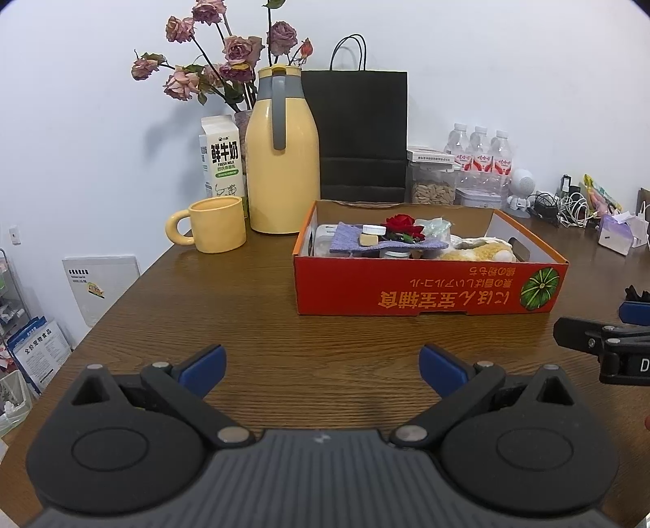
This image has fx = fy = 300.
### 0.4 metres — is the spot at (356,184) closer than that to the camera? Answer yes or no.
no

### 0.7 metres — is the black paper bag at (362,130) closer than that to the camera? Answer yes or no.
yes

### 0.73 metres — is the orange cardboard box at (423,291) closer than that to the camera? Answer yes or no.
yes

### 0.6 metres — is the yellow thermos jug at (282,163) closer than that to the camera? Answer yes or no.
yes

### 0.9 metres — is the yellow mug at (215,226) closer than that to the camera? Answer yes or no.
yes

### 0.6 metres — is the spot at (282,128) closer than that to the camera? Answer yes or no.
yes

